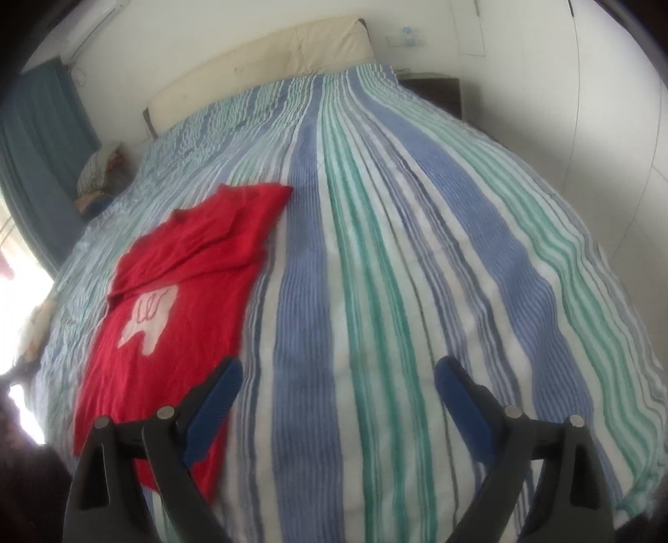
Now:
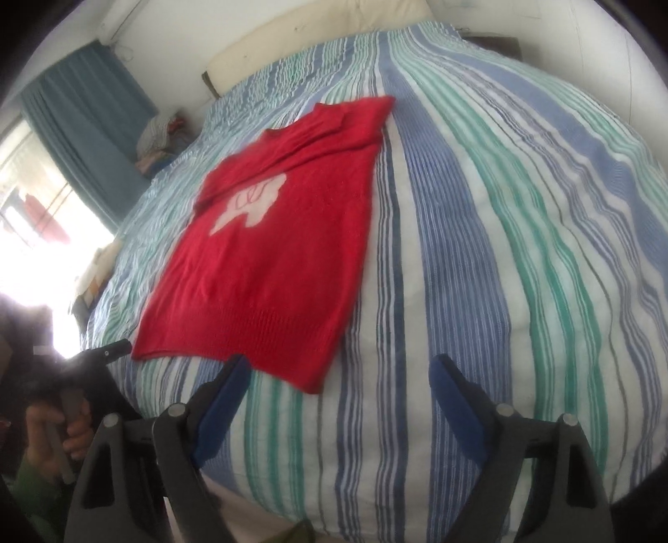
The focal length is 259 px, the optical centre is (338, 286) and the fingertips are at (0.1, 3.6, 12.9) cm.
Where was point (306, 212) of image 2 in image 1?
[185, 357]
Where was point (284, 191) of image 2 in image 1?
[172, 315]
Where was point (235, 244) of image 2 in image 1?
[135, 373]
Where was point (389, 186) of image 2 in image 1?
[254, 340]
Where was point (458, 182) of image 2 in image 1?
[321, 342]
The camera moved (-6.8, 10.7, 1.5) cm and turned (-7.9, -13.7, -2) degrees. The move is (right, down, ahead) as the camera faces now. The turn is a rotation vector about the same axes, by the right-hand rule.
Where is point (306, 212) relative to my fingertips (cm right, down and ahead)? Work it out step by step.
In image 1: (185, 357)
Lens distortion: too large to triangulate
Depth by eye ≈ 24.6 cm
Right of the camera ≈ -3.2 cm
Down from the camera ≈ -7.3 cm
Offset = (right, down, depth) − fingertips = (-3.2, -7.3, 24.6) − (0.1, 3.6, 12.9) = (-3.3, -10.9, 11.7) cm
Between the fingers? no
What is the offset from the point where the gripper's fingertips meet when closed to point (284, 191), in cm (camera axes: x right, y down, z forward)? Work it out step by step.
In image 1: (172, 315)
Lens distortion: too large to triangulate
Depth by eye ≈ 29.6 cm
Right of the camera ≈ -6.6 cm
Down from the camera ≈ -11.7 cm
Offset = (right, down, depth) − fingertips = (-6.6, -11.7, 29.6) − (0.1, 3.6, 12.9) = (-6.7, -15.3, 16.7) cm
Between the fingers? no
